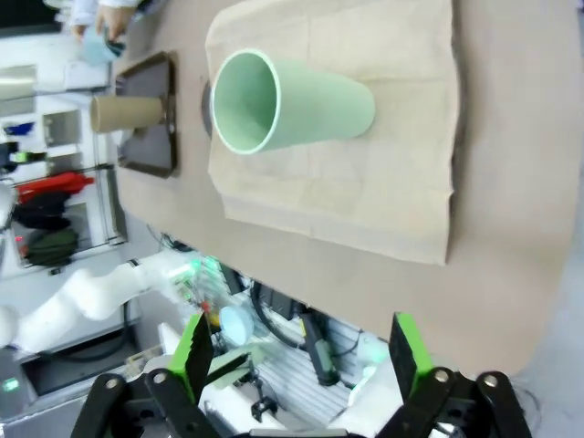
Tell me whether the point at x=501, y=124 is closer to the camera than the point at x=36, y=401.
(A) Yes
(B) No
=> A
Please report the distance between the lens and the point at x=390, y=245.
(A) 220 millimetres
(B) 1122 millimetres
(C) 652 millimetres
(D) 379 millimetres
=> D
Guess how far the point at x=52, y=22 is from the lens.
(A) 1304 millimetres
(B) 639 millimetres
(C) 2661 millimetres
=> C
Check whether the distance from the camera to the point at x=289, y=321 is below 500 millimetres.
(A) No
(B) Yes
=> A
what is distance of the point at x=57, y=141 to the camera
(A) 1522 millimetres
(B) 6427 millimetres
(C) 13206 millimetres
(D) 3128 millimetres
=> D
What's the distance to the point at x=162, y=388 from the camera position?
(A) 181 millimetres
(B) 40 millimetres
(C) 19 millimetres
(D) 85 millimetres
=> D
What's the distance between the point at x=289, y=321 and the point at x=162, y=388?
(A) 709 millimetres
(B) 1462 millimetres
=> A
